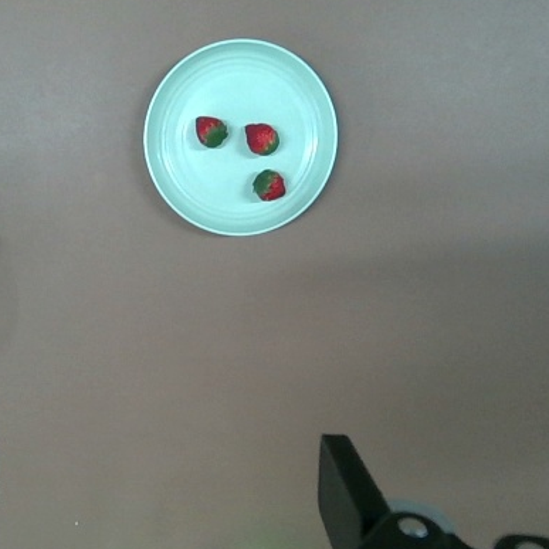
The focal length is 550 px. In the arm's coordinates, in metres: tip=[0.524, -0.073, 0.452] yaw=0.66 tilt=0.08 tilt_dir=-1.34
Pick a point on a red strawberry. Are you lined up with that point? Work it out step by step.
Red strawberry: at (263, 138)
Spot straight below the gripper: (198, 246)
Offset right in the picture ≈ 0.068 m
Offset up in the picture ≈ 0.115 m
Picture right, in the arm's axes = (cos(yaw), sin(yaw)) = (cos(0.66), sin(0.66)) = (0.790, 0.613)
Picture up, in the arm's axes = (-sin(yaw), cos(yaw)) = (-0.613, 0.790)
Move = offset right · picture right + offset up · picture up = 0.068 · (0.790, 0.613) + 0.115 · (-0.613, 0.790) = (-0.017, 0.133) m
New position = tip + move = (0.524, -0.073) + (-0.017, 0.133) = (0.507, 0.060) m
Distance to move = √((-0.017)² + 0.133²) = 0.134 m
Lined up (within 0.02 m)? 0.134 ≥ 0.02, so no
